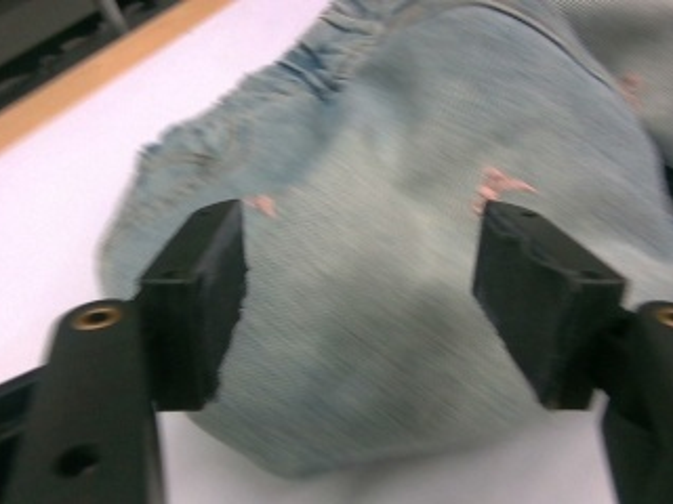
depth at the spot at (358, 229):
14.1 cm
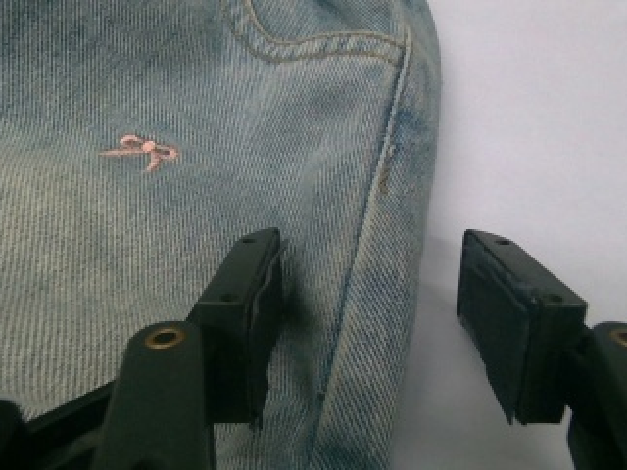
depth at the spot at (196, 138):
13.2 cm
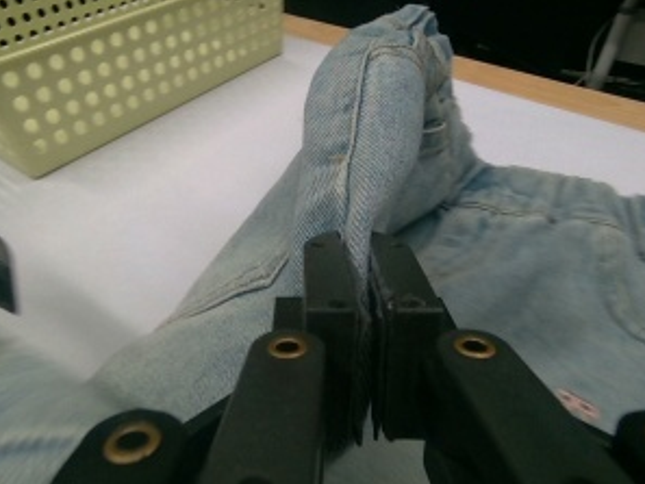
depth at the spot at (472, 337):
7.3 cm
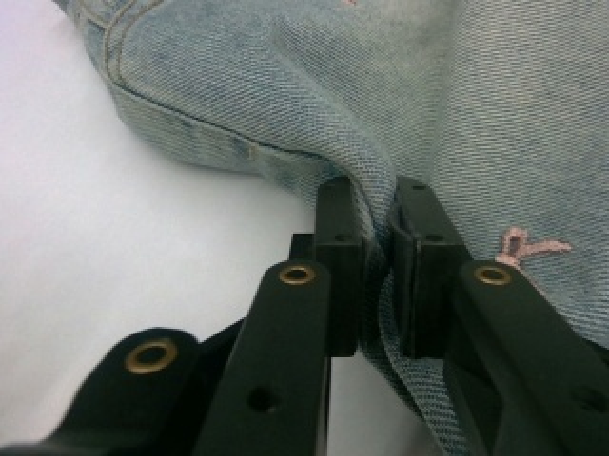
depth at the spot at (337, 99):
13.4 cm
